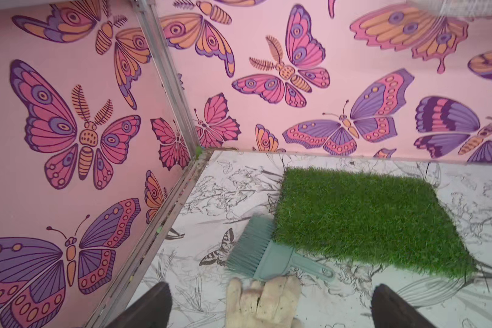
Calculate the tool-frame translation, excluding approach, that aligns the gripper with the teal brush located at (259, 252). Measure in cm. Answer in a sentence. Aligning the claw with the teal brush located at (259, 252) in the gripper's own frame takes 3 cm to the left and 21 cm down.
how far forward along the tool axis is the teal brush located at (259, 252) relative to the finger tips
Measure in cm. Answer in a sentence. In the gripper's forward direction, the gap from the tips to the teal brush located at (259, 252) measures 23 cm.
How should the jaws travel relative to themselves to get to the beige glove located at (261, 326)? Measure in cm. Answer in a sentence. Reaching the beige glove located at (261, 326) means the fingers travel 2 cm to the left, 24 cm down and 12 cm forward.
